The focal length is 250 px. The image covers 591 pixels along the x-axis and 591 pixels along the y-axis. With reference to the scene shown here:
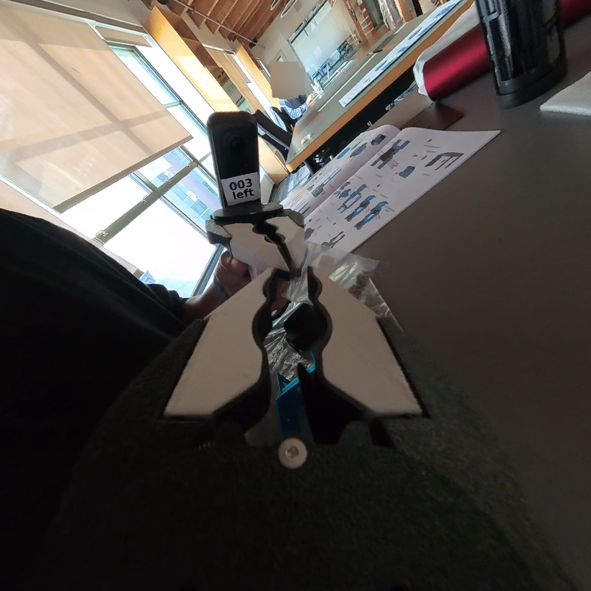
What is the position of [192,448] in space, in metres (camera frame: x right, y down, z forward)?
(-0.023, 0.035, 0.056)

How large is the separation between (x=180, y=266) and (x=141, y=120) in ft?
5.407

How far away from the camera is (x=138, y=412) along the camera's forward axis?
63 mm

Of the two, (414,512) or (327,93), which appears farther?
(327,93)

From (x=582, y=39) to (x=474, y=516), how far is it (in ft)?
1.599

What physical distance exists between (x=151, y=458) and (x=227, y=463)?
0.018 metres

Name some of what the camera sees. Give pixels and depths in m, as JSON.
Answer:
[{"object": "red roll", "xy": [454, 73], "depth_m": 0.378}, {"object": "black cylinder", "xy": [524, 48], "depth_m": 0.245}, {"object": "open illustrated booklet", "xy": [400, 172], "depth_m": 0.361}]

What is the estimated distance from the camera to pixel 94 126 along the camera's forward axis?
2074 mm

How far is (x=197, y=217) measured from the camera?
10.157 feet

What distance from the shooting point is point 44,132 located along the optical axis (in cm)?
170.8

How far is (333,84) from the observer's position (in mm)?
1878

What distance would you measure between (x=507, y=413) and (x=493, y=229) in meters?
0.146

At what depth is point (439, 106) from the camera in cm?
40.7

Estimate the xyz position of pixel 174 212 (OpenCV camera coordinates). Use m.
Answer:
(-1.356, -0.929, 2.776)

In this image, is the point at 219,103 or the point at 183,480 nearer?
the point at 183,480

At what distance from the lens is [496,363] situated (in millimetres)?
147

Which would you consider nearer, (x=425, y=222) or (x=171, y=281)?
(x=425, y=222)

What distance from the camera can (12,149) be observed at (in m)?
1.496
